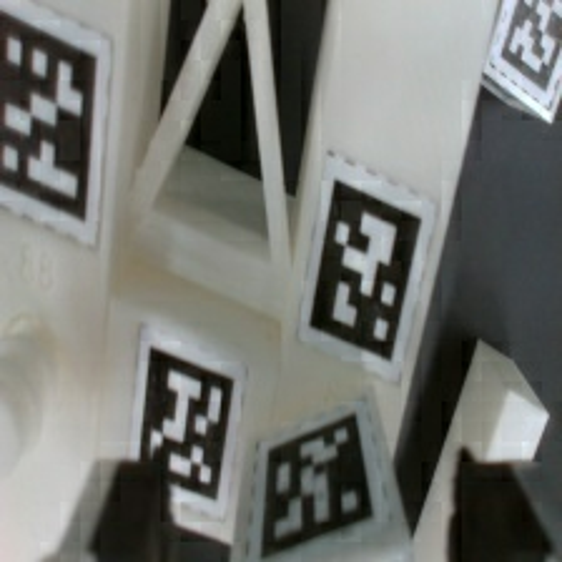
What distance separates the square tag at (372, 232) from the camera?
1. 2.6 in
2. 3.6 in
2
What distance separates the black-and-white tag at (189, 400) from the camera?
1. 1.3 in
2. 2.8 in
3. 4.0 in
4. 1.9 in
3
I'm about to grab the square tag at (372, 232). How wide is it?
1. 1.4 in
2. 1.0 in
2
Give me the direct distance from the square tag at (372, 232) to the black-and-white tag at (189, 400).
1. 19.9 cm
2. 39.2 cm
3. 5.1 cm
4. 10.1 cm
3
